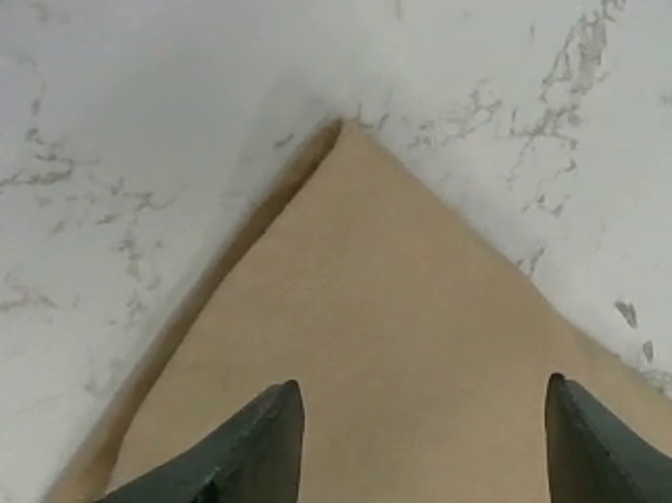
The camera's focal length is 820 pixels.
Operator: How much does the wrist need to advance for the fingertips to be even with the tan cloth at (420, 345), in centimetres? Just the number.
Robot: 7.8
